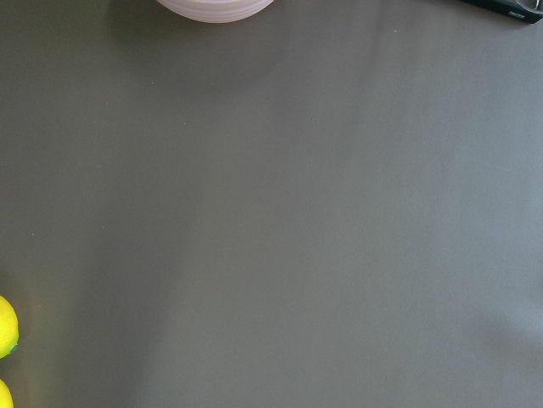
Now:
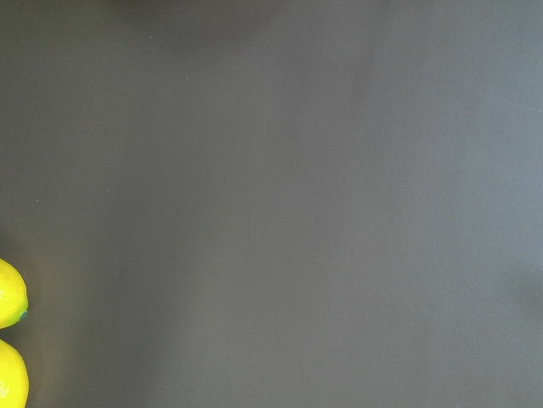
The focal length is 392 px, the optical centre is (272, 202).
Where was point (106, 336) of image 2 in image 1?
[93, 369]
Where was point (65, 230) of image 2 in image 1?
[59, 264]
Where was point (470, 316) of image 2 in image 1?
[439, 359]
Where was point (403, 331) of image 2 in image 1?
[377, 372]
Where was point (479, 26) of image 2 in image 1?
[456, 90]
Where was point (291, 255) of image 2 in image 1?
[276, 296]
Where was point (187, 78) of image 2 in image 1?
[184, 123]
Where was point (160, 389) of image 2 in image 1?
out of view
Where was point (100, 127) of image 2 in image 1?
[99, 165]
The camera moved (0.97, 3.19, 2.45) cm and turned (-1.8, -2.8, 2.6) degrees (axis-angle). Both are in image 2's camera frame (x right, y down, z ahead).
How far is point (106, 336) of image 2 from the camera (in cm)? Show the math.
In image 1: (93, 369)
Lens distortion: small
Corrected for the turn = (93, 369) rotated by (1.8, 2.8, -2.6) degrees = (125, 359)
Shift in y = 359 - 336 = 23 px
Pixels from centre = 359 - 202 = 157 px
Depth = (focal length * move down - pixels from centre * move ahead) / shift = (392 * 3.19 - 157 * 2.45) / 23 = (1250.48 - 384.65) / 23 = 865.83 / 23 = 37.6 cm
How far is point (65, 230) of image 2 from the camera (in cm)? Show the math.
In image 1: (59, 264)
Lens distortion: small
Corrected for the turn = (59, 264) rotated by (1.8, 2.8, -2.6) degrees = (87, 259)
Shift in y = 259 - 230 = 29 px
Pixels from centre = 259 - 202 = 57 px
Depth = (focal length * move down - pixels from centre * move ahead) / shift = (392 * 3.19 - 57 * 2.45) / 29 = (1250.48 - 139.65) / 29 = 1110.83 / 29 = 38.3 cm
